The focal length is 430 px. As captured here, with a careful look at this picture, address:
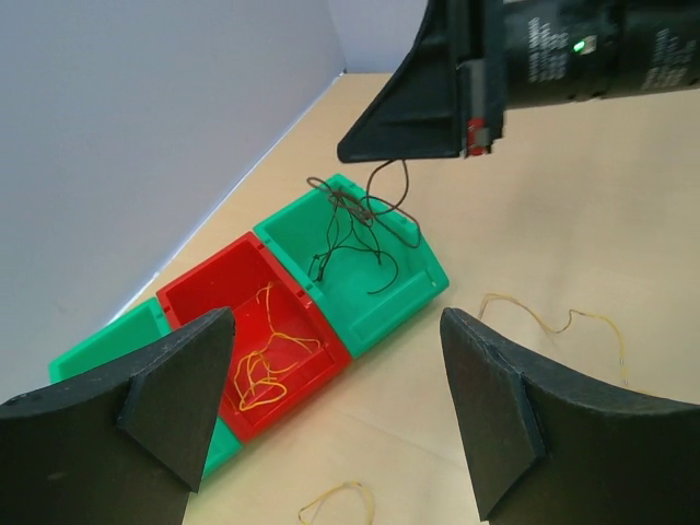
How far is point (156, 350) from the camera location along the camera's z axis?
102 mm

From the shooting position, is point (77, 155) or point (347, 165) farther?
point (347, 165)

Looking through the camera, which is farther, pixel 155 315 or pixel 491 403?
pixel 155 315

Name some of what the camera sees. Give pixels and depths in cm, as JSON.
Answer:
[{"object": "red bin", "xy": [202, 301], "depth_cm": 46.9}]

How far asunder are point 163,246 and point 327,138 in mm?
310

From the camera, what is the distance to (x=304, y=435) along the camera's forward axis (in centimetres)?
38.6

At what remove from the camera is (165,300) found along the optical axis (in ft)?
1.417

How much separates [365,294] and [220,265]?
0.160 meters

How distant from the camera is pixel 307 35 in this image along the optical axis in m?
0.757

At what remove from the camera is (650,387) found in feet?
1.098

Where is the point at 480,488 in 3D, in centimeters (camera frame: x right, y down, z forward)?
(3.1, 5.4, 10.5)

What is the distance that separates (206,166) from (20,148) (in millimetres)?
238

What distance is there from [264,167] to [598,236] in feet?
1.626

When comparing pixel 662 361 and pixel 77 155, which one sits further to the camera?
pixel 77 155

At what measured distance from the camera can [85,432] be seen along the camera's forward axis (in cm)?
6.7

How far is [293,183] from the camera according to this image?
65.0 cm

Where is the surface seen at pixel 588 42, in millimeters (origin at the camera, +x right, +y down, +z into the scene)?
(117, -113, 211)

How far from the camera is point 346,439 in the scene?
37.3 cm
